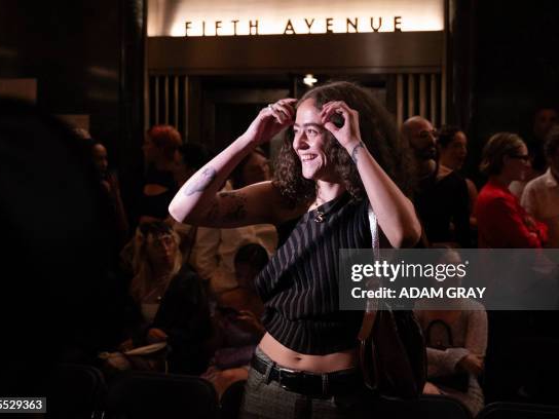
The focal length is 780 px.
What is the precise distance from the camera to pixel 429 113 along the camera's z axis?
5812 millimetres

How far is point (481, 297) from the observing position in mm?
3095

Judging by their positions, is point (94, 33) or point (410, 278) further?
point (94, 33)

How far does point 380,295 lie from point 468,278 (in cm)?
171

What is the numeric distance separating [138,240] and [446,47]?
3.02 metres

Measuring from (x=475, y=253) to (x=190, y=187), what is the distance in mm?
1878

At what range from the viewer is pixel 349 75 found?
19.7 ft

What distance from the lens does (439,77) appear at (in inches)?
229

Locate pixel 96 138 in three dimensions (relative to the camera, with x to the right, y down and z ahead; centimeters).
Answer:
(-131, -51, 558)

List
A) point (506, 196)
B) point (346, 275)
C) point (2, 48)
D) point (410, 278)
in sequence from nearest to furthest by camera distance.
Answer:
point (346, 275), point (410, 278), point (506, 196), point (2, 48)

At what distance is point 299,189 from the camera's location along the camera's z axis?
1.69 m

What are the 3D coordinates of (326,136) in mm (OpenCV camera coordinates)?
(96, -151, 1604)

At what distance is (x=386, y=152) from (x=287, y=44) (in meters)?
4.46

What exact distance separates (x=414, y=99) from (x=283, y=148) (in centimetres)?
428

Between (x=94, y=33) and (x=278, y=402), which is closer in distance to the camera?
(x=278, y=402)

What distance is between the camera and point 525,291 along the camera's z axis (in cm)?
326

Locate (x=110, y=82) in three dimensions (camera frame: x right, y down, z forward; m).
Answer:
(-1.23, -0.92, 5.70)

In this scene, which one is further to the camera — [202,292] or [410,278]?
[202,292]

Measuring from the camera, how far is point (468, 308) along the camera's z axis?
9.56 ft

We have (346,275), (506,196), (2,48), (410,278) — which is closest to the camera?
(346,275)

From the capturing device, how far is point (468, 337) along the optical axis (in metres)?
2.89

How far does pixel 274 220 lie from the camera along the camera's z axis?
5.69 ft

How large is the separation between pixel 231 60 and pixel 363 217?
15.3 feet
